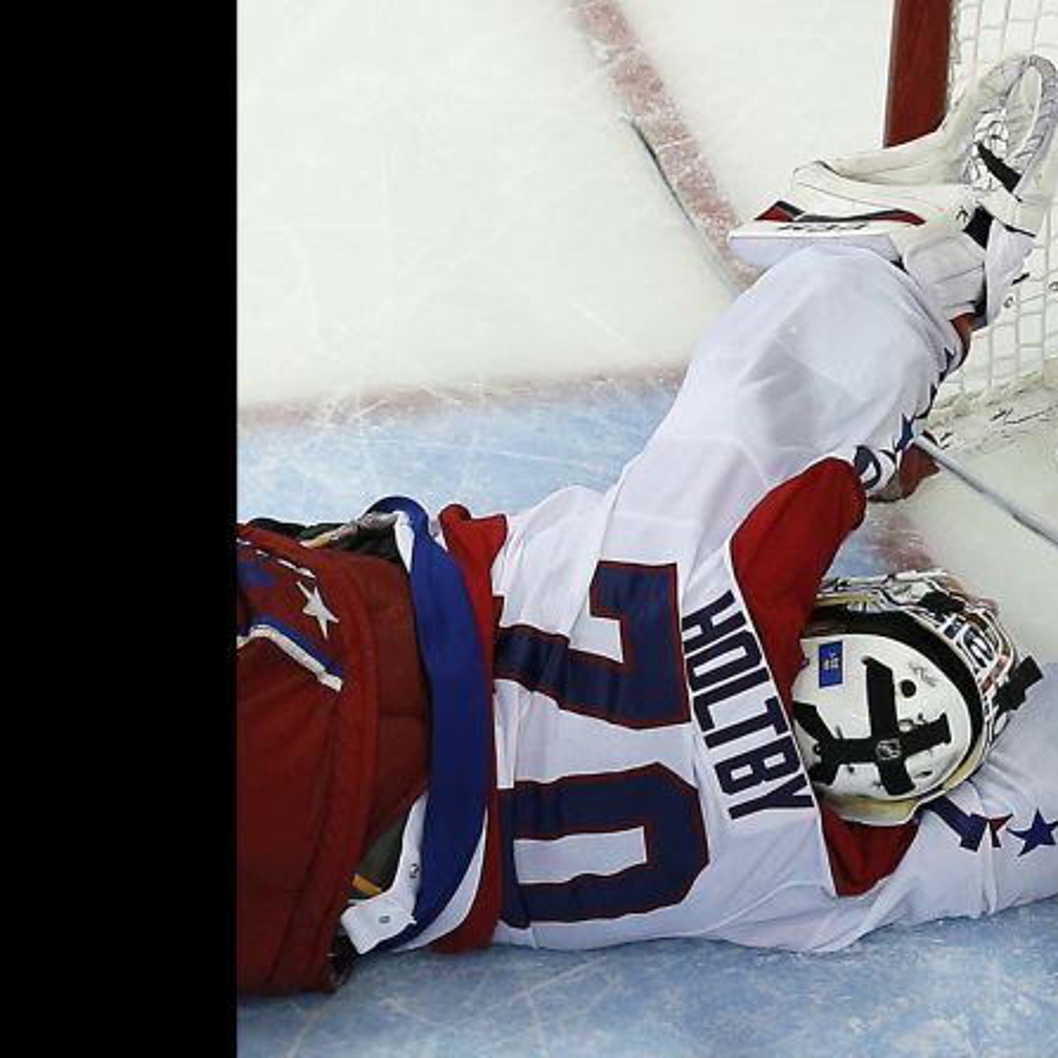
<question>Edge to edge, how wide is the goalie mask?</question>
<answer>25 centimeters</answer>
